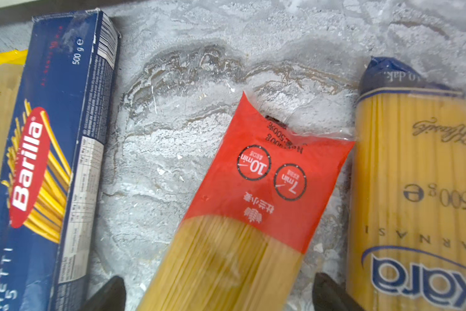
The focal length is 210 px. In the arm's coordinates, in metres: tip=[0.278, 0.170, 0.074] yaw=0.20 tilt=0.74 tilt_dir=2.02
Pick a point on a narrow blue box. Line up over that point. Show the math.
Narrow blue box: pixel (36, 176)
Spot straight below the gripper: (224, 271)
Gap right in the image ~ -0.132 m
Gap up in the image ~ 0.055 m
Image right, in the arm's axes = (cos(yaw), sin(yaw)) = (cos(0.20), sin(0.20)) = (0.980, 0.199)
Image up, in the arm's axes = (-sin(yaw), cos(yaw)) = (-0.199, 0.980)
Move = gap right * image right + gap up * image up = -0.132 * (0.980, 0.199) + 0.055 * (-0.199, 0.980) = (-0.140, 0.028) m
Goal = tip + move = (0.278, 0.170) + (-0.140, 0.028) = (0.138, 0.198) m
Length of the move = sqrt((-0.140)**2 + 0.028**2) = 0.143 m
Lined up before moving (within 0.02 m)? 0.143 >= 0.02, so no
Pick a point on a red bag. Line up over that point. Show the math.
Red bag: pixel (269, 176)
Spot straight below the gripper: (224, 271)
Gap right in the image ~ 0.028 m
Gap up in the image ~ 0.052 m
Image right, in the arm's axes = (cos(yaw), sin(yaw)) = (cos(0.20), sin(0.20)) = (0.980, 0.199)
Image up, in the arm's axes = (-sin(yaw), cos(yaw)) = (-0.199, 0.980)
Move = gap right * image right + gap up * image up = 0.028 * (0.980, 0.199) + 0.052 * (-0.199, 0.980) = (0.017, 0.057) m
Goal = tip + move = (0.278, 0.170) + (0.017, 0.057) = (0.295, 0.227) m
Length of the move = sqrt(0.017**2 + 0.057**2) = 0.059 m
Lined up before moving (within 0.02 m)? 0.059 >= 0.02, so no
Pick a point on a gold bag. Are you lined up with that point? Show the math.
Gold bag: pixel (440, 210)
Spot straight below the gripper: (224, 271)
Gap right in the image ~ 0.118 m
Gap up in the image ~ 0.032 m
Image right, in the arm's axes = (cos(yaw), sin(yaw)) = (cos(0.20), sin(0.20)) = (0.980, 0.199)
Image up, in the arm's axes = (-sin(yaw), cos(yaw)) = (-0.199, 0.980)
Move = gap right * image right + gap up * image up = 0.118 * (0.980, 0.199) + 0.032 * (-0.199, 0.980) = (0.109, 0.055) m
Goal = tip + move = (0.278, 0.170) + (0.109, 0.055) = (0.387, 0.225) m
Length of the move = sqrt(0.109**2 + 0.055**2) = 0.122 m
Lined up (within 0.02 m)? 0.122 >= 0.02, so no
